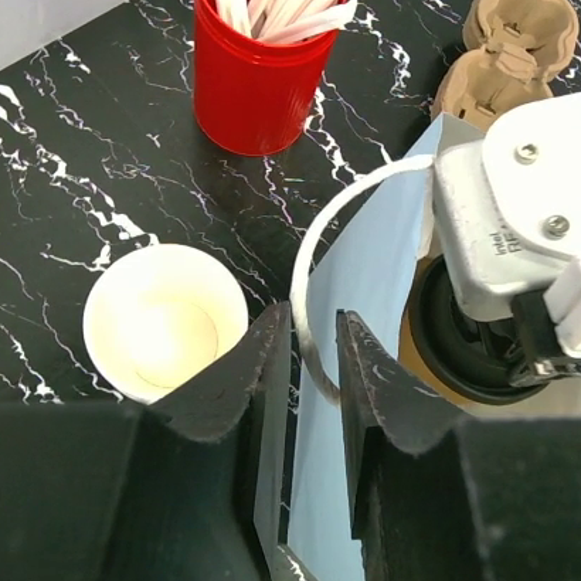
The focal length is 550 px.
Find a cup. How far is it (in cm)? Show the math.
Position in the image: (257, 88)
Endpoints: (196, 42), (316, 85)
Span in the image = √((316 - 196)² + (85 - 42)²) = 127 px
Actual span ≈ 9.5 cm
Distance from the camera = focal length × actual span / span in the image = 550 × 9.5 / 127 = 41.1 cm
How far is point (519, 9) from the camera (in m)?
0.56
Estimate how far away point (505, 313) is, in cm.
13.0
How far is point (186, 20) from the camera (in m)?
0.53
